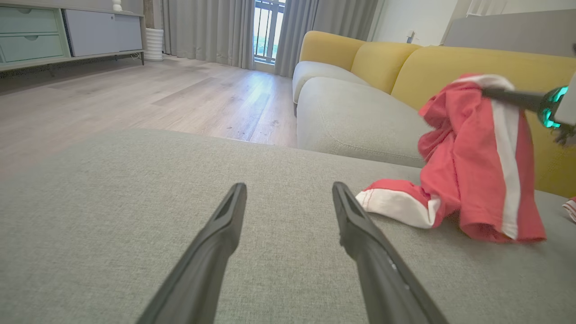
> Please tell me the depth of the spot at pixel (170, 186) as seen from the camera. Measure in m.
about 0.241 meters
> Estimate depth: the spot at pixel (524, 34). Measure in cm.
about 95.8 centimeters
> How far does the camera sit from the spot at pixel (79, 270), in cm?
about 14.9 centimeters
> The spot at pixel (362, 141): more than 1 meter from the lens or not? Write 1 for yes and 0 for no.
0
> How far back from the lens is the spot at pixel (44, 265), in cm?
about 14.8 centimeters
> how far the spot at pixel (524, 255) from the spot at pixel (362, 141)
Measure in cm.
about 40.1 centimeters
